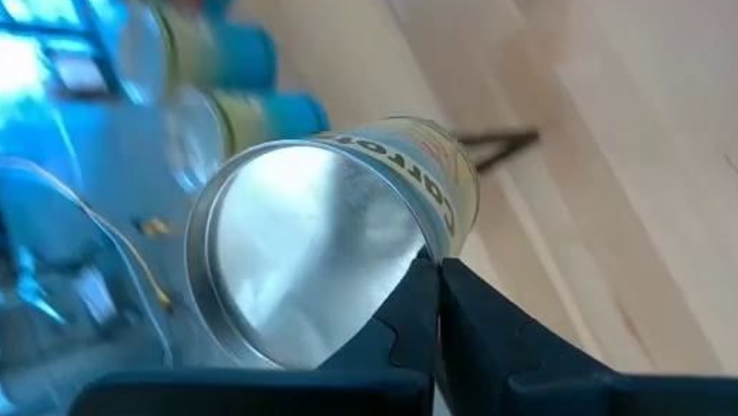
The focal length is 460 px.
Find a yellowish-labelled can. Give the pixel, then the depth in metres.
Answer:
[318, 245], 0.126 metres

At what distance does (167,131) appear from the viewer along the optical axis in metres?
0.33

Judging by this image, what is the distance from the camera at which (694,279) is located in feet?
1.14

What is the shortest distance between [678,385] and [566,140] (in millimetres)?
393

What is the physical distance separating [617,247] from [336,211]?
0.34m

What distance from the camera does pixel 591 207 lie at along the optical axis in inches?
15.25

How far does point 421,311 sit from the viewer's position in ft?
0.25

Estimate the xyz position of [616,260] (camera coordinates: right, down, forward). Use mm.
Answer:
(211, 44, 382)

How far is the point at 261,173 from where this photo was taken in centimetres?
12.0

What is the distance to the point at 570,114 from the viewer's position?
38.5 cm

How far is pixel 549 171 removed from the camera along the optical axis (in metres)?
0.41

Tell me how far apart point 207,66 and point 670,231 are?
1.242 ft

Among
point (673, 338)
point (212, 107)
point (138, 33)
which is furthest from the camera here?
point (673, 338)

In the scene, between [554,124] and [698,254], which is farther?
[554,124]

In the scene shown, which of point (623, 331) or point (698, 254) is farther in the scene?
point (623, 331)

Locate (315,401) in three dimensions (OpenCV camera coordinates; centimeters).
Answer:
(-0.4, 1.5, 3.6)

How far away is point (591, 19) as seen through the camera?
361 mm

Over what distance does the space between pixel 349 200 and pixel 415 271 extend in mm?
35
